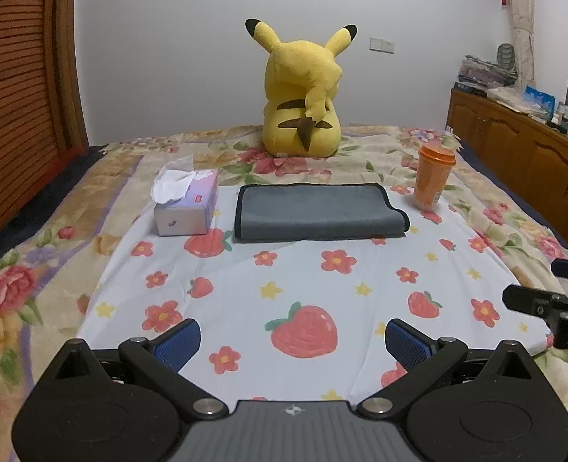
Operator: please estimate depth for the spot at pixel (114, 264)
Tell me briefly.
Robot: 39.3cm.
Operator: is the spot at pixel (511, 314) further away than 20cm from cam
Return a boolean.
Robot: true
Operator: camera to the spot at pixel (430, 43) distance pls
Tell me briefly.
Robot: 143.8cm from the camera.
Operator: How far away does the spot at pixel (236, 278) sit from the point where this was shot? Tell me briefly.
Robot: Close to 38.3cm.
Operator: Is the spot at pixel (128, 238) less than 85cm away from where the picture was taken? Return a boolean.
Robot: true
Operator: Of the two, the spot at pixel (168, 110) and the spot at pixel (154, 367), which is closest to the camera? Answer in a sentence.
Robot: The spot at pixel (154, 367) is the nearer one.
